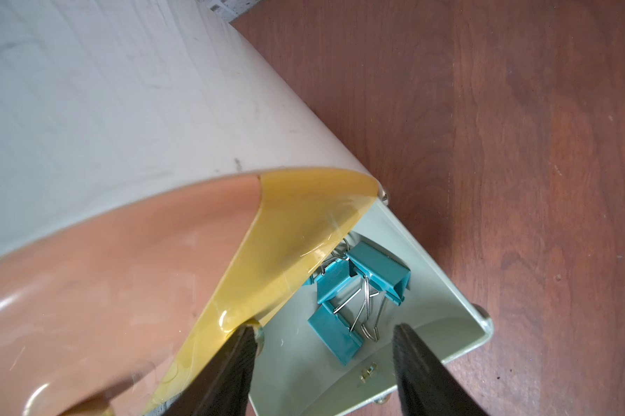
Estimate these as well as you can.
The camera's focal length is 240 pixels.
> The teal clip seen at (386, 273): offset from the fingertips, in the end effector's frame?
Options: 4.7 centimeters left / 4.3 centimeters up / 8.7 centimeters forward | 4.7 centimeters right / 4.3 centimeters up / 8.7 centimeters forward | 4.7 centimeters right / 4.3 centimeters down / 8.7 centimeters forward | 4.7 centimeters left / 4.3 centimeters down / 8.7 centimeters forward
4.7 centimeters right / 4.3 centimeters down / 8.7 centimeters forward
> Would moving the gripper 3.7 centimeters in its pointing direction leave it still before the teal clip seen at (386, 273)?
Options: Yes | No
Yes
